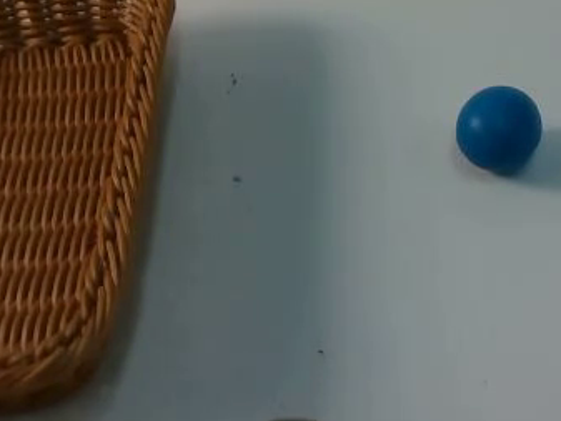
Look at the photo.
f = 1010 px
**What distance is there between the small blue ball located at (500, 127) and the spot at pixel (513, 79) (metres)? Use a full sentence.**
The distance separating the small blue ball located at (500, 127) and the spot at pixel (513, 79) is roughly 0.071 m.

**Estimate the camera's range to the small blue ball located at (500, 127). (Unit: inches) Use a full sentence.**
In camera coordinates, the small blue ball located at (500, 127) has a depth of 18.8 in.

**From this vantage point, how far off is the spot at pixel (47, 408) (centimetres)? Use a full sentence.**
Seen from the camera, the spot at pixel (47, 408) lies at a depth of 44.9 cm.

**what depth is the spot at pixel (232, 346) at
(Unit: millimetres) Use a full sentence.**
The distance from the camera to the spot at pixel (232, 346) is 455 mm.

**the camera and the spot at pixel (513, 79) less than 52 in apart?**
yes

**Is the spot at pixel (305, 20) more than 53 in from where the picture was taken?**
no

